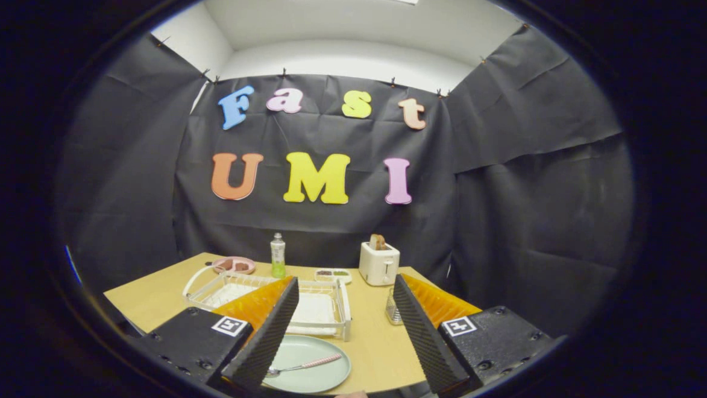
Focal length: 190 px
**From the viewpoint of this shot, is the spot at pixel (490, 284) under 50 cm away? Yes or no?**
no

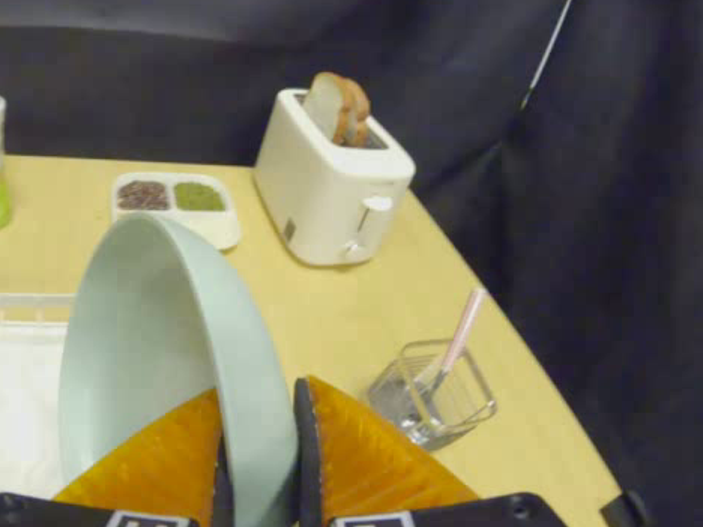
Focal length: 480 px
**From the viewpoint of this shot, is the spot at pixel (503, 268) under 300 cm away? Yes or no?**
yes

